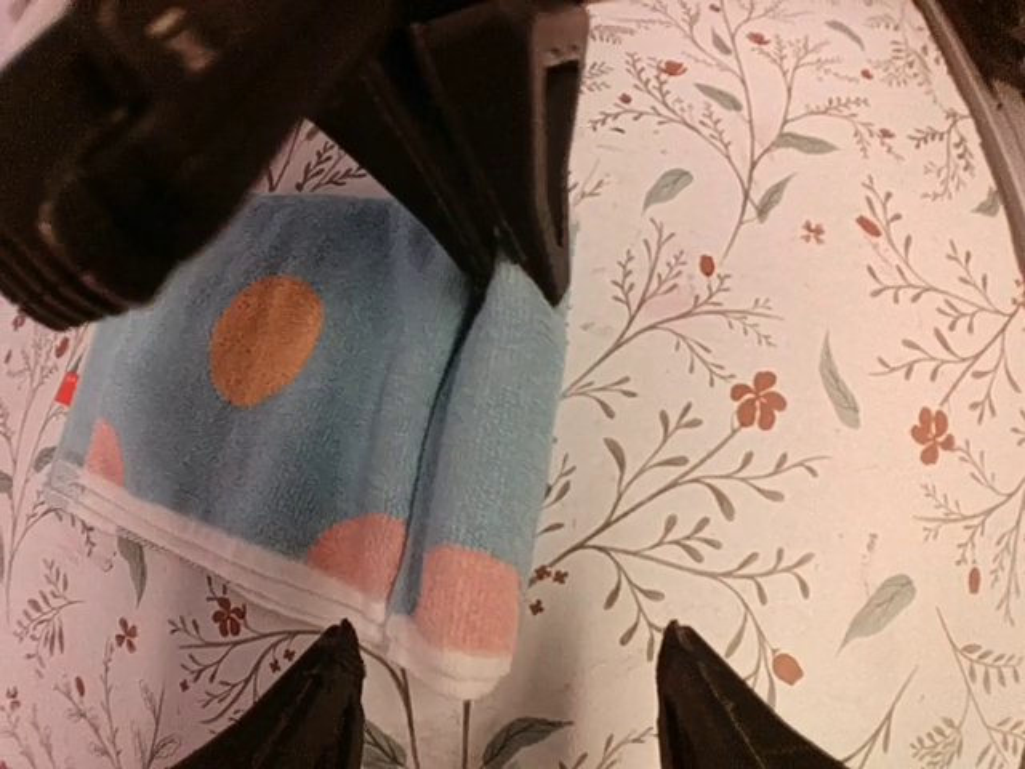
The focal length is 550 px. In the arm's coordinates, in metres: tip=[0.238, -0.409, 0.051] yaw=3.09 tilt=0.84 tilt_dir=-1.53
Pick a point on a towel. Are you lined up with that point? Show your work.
Towel: pixel (322, 420)
Going straight down, the gripper lands at: (529, 634)
Gap right in the picture ~ -0.059 m
Gap up in the picture ~ 0.059 m
Picture right, in the arm's axes = (cos(yaw), sin(yaw)) = (cos(3.09), sin(3.09)) = (-0.999, 0.052)
Picture up, in the arm's axes = (-sin(yaw), cos(yaw)) = (-0.052, -0.999)
Move = gap right * picture right + gap up * picture up = -0.059 * (-0.999, 0.052) + 0.059 * (-0.052, -0.999) = (0.056, -0.062) m
New position = tip + move = (0.238, -0.409) + (0.056, -0.062) = (0.294, -0.471) m
Distance to move = sqrt(0.056**2 + (-0.062)**2) = 0.084 m
Lined up (within 0.02 m)? 0.084 >= 0.02, so no
